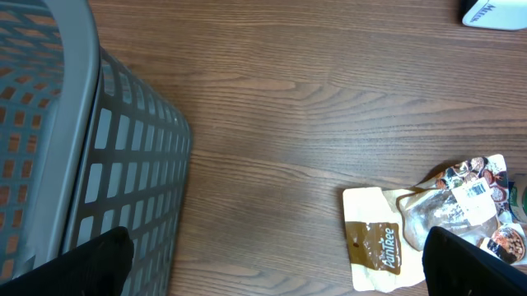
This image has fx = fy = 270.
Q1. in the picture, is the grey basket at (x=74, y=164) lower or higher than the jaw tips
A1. higher

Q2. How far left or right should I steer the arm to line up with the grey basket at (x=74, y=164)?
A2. 0.098 metres left

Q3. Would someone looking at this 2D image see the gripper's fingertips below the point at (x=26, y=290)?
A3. no

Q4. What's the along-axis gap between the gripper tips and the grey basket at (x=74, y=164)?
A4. 0.049 metres

